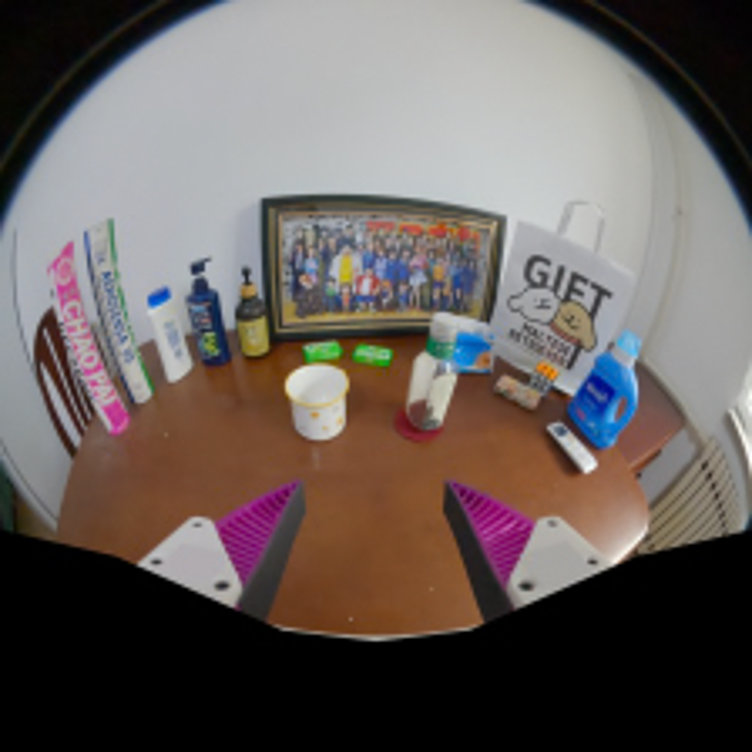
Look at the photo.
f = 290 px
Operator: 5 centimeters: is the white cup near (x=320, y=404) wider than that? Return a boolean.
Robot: true
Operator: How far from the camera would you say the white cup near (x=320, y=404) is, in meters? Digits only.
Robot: 0.405
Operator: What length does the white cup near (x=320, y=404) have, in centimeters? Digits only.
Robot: 12.5
